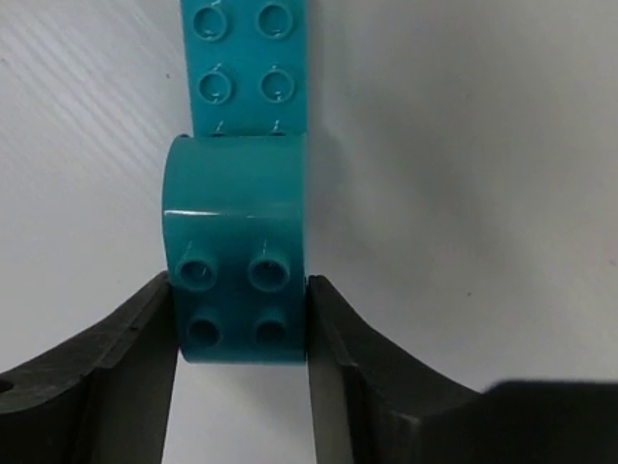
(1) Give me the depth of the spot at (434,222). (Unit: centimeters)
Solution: Estimated at 18.2 centimeters.
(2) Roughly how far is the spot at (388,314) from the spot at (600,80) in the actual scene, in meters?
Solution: Just about 0.096 meters.
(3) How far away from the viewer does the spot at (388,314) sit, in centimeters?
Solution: Around 19.8 centimeters.
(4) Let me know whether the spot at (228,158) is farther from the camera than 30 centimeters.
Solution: No.
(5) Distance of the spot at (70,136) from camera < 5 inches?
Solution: No.
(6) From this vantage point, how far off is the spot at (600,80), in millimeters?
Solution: Around 162 millimeters.
